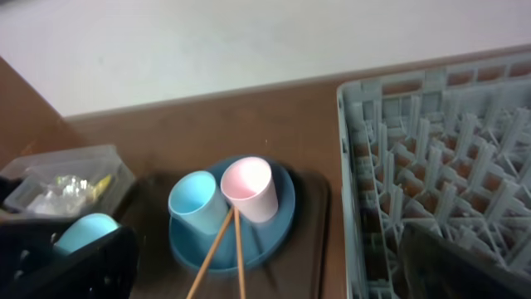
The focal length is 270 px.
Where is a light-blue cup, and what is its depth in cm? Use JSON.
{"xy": [200, 216], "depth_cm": 37.6}
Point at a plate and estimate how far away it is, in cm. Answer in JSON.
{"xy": [262, 235], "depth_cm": 40.6}
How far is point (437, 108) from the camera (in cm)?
44.2
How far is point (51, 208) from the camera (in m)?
0.531
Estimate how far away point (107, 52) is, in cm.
73.9
